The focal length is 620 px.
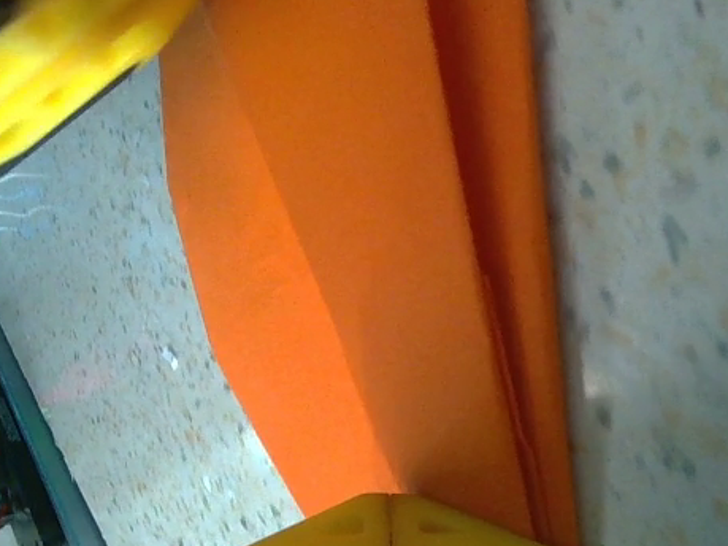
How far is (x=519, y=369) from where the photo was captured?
0.235 feet

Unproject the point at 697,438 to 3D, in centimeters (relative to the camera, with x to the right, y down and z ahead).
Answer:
(3.3, 1.6, 6.0)

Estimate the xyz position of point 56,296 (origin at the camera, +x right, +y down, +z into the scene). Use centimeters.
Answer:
(-12.6, 1.0, 25.7)

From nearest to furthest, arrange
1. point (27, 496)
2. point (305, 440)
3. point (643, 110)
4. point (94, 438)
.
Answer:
point (643, 110) < point (305, 440) < point (94, 438) < point (27, 496)

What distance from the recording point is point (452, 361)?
77 mm

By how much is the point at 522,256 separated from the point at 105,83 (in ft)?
0.244

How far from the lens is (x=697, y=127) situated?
56mm

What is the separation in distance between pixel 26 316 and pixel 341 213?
281mm

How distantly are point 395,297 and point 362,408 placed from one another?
2.1 cm

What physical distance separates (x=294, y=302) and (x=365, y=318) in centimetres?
1.9

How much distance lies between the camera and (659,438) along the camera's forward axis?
0.063m

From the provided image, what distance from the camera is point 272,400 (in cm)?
11.7

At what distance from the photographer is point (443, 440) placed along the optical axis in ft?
0.267

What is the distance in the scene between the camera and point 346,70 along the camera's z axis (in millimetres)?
81

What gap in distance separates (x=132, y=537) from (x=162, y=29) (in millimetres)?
188

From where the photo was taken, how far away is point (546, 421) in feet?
0.232

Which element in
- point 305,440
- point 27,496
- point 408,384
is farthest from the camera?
point 27,496

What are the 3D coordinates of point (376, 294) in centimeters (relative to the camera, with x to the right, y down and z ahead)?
(0.2, 0.3, 8.6)

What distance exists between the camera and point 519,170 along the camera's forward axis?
2.70 inches

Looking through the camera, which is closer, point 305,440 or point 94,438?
point 305,440

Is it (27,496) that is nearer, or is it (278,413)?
(278,413)

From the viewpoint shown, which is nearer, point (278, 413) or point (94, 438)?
point (278, 413)

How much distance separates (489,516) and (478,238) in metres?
0.036
